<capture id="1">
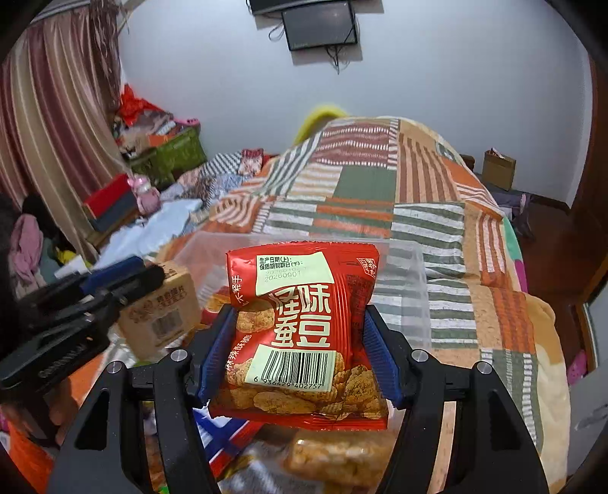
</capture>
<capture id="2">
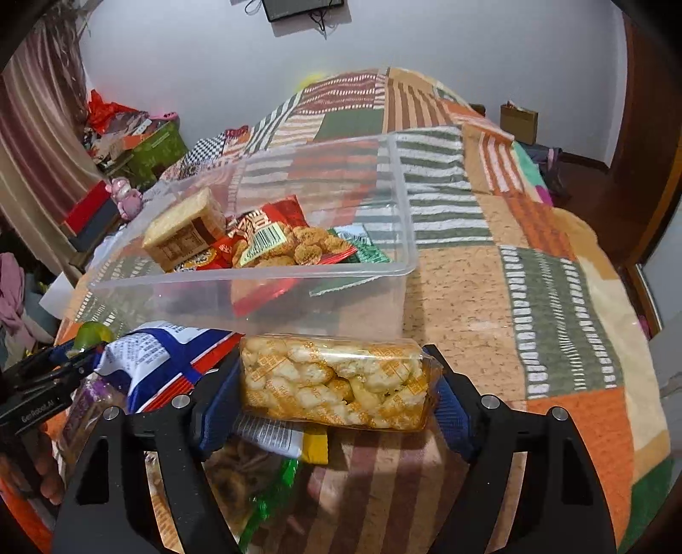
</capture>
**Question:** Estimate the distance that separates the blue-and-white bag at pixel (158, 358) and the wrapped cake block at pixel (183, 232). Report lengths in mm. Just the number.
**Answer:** 127

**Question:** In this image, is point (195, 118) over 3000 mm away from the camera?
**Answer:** no

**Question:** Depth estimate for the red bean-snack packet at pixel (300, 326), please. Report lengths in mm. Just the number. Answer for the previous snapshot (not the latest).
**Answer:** 95

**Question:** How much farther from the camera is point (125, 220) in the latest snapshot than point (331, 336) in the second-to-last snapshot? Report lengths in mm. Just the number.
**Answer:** 750

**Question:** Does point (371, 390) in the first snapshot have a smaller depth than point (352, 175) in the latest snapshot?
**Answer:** yes

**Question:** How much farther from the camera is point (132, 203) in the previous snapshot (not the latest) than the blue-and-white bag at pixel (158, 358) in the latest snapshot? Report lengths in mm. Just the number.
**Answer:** 860

